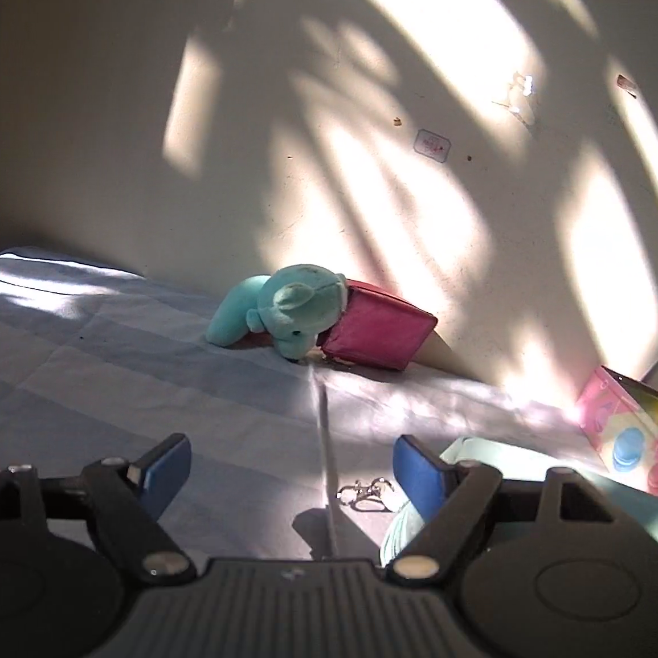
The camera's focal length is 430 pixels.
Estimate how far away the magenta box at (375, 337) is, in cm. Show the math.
Actual span ≈ 7.1 cm
Edge pixels: (362, 366), (395, 296)
Span in pixels = √((395 - 362)² + (366 - 296)²) = 77 px
Distance from the camera = focal length · actual span / span in pixels = 430 · 7.1 / 77 = 39.6 cm
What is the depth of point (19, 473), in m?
0.08
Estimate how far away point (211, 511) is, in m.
0.19
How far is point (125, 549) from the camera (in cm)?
6.3
